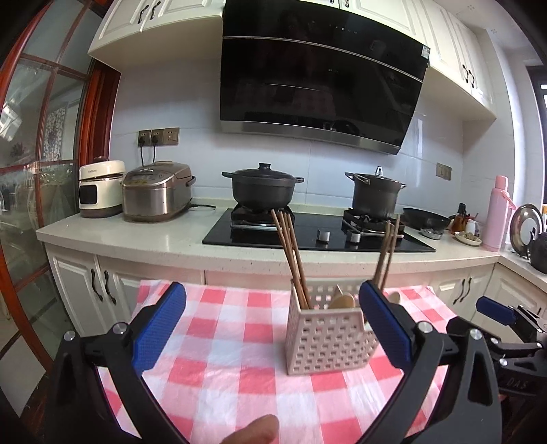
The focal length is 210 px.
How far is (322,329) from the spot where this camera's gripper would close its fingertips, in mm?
165

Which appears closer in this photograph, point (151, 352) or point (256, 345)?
point (151, 352)

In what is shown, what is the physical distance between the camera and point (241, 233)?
0.650 metres

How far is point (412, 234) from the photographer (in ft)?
2.680

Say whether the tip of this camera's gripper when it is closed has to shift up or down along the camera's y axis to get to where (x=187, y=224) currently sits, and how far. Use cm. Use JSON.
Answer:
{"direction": "up", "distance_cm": 3.4}

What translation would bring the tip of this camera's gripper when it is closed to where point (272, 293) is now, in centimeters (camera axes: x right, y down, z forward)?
(0.0, 14.1, 38.9)

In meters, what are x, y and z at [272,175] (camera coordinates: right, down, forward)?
(0.001, -0.166, 0.692)

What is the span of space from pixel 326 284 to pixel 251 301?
0.752ft

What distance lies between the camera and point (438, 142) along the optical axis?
1004 mm

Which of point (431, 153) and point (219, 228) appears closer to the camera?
point (219, 228)

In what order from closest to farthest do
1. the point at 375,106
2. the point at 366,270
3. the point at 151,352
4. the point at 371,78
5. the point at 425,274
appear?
1. the point at 151,352
2. the point at 366,270
3. the point at 425,274
4. the point at 371,78
5. the point at 375,106

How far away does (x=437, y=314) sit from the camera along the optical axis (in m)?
0.400

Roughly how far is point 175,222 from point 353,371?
711 mm

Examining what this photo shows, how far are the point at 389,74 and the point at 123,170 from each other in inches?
50.34

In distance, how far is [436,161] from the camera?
1.040 metres

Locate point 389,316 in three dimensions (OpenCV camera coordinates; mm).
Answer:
(53, 42, 79)

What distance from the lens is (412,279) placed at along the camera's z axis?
0.550 m

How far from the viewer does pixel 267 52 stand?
623mm

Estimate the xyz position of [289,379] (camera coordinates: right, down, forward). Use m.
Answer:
(0.027, 0.246, 0.268)

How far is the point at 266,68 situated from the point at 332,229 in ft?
2.293

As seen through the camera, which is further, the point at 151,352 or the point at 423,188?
the point at 423,188

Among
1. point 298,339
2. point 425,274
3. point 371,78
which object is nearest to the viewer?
point 298,339

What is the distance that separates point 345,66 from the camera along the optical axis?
0.648 m

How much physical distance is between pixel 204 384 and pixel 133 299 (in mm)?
452

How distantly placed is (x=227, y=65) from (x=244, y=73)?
0.079m

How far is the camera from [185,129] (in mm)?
943

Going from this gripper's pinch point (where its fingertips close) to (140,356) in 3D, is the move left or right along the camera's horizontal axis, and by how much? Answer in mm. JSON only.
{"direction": "left", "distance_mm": 52}
